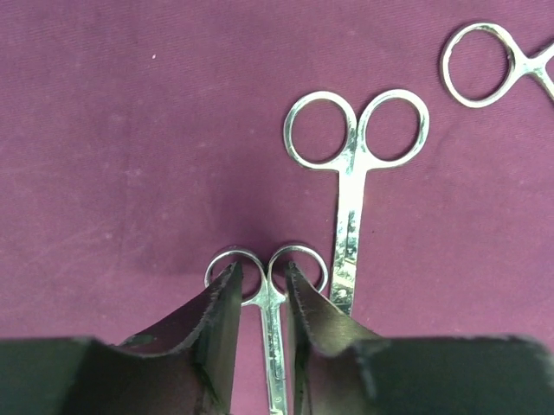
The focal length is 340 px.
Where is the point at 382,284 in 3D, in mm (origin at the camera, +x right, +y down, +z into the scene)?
(46, 35, 156)

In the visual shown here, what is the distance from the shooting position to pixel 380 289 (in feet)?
0.515

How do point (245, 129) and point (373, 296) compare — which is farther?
point (373, 296)

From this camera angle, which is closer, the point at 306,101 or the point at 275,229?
the point at 306,101

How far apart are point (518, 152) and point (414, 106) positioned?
0.047m

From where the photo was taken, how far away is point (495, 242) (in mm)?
147

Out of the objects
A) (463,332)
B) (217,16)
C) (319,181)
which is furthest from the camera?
(463,332)

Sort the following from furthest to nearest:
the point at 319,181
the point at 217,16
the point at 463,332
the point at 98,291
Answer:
the point at 463,332 → the point at 98,291 → the point at 319,181 → the point at 217,16

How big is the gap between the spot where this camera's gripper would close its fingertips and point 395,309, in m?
0.069

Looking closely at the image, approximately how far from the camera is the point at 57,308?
155mm

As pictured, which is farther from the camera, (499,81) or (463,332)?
(463,332)

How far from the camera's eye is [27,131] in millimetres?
117

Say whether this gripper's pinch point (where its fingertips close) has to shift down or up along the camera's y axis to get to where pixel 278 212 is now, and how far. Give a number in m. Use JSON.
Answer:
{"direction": "up", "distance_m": 0.024}

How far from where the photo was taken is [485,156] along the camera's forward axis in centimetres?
12.8

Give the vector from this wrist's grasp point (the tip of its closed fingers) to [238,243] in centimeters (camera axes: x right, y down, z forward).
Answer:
(-1.0, -1.0, -0.6)

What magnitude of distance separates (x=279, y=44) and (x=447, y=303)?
0.456 feet

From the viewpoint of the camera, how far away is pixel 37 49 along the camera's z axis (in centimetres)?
10.4

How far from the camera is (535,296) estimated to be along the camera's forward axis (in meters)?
0.164

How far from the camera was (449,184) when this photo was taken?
133 millimetres

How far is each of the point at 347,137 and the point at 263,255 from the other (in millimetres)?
61

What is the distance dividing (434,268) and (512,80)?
81 mm

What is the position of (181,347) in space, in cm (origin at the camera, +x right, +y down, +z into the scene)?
(-1.9, 2.6, 6.3)

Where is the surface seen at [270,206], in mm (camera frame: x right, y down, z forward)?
(-5, -2, 135)

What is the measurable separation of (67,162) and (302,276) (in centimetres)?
9.6

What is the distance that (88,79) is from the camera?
0.358 feet

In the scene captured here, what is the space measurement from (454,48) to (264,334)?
0.471ft

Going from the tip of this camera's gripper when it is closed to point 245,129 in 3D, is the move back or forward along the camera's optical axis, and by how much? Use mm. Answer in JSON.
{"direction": "back", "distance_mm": 29}
